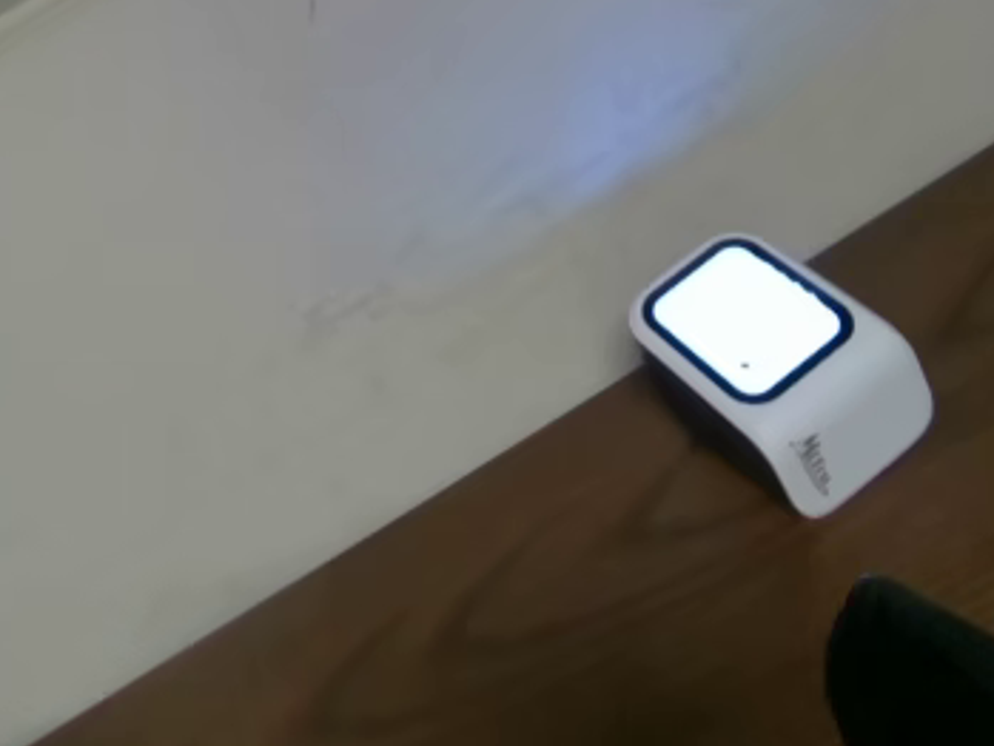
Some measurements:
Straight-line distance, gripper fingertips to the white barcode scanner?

0.387 metres

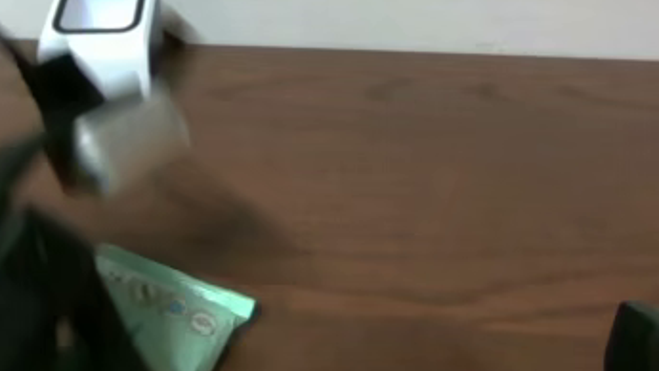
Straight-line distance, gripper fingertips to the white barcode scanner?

0.450 metres

